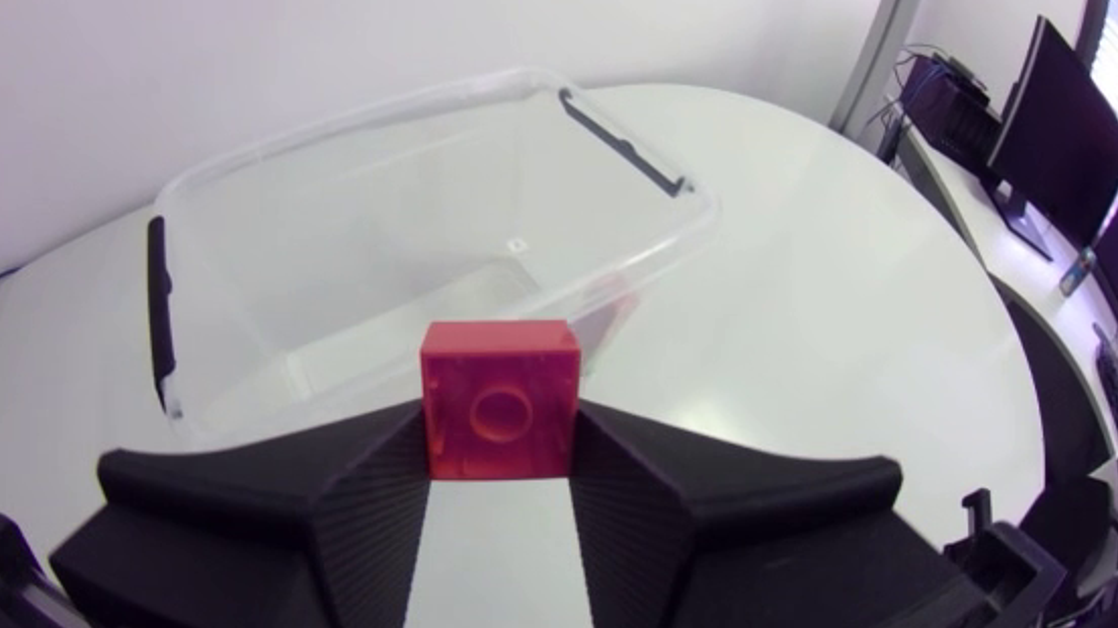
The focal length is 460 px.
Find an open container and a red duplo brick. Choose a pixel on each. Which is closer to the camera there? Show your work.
Open container: at (677, 207), depth ≈ 25.0 cm
Red duplo brick: at (499, 385), depth ≈ 9.2 cm
Comparison: 9.2 < 25.0
Closer to the camera: red duplo brick
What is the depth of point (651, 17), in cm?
62.0
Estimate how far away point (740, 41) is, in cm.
72.8
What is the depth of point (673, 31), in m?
0.657
